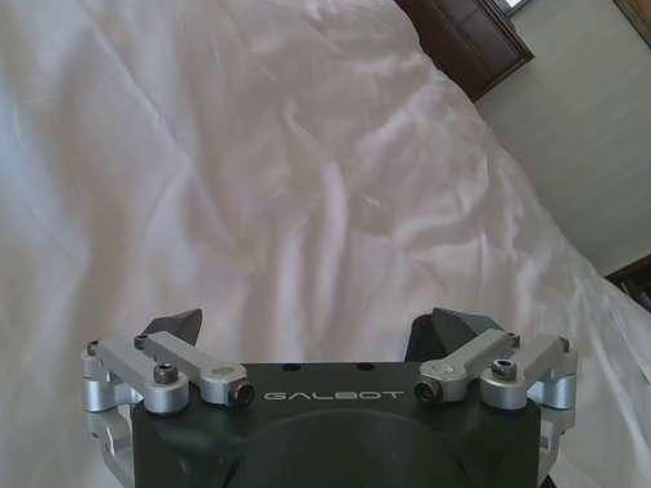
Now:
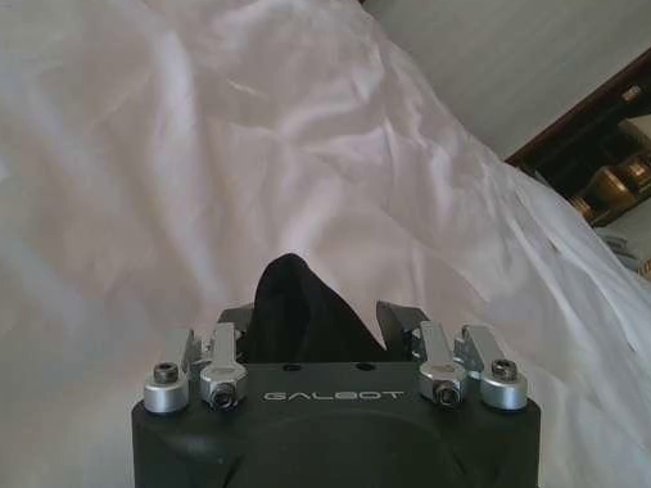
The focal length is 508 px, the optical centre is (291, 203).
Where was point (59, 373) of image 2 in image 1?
hidden
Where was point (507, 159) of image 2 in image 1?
[610, 275]
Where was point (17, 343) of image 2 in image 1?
[262, 358]
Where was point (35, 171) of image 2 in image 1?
[267, 263]
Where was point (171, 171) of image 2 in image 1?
[328, 268]
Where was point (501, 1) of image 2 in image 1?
[625, 113]
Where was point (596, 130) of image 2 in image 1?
out of view
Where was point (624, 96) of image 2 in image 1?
out of view
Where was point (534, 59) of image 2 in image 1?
out of view
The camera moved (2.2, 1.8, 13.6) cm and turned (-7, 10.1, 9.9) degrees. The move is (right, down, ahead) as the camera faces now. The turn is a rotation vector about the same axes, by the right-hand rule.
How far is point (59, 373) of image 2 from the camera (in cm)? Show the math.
Match in image 1: hidden, so can't triangulate
Depth: about 14.0 cm
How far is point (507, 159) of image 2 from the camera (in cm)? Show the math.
Match in image 1: (610, 275)
Lens distortion: small
Without the rotation = (610, 275) rotated by (7, -10.1, -9.9) degrees = (498, 166)
Disparity in x = 498 - 507 = -9 px, too small to triangulate
Depth: about 346.8 cm
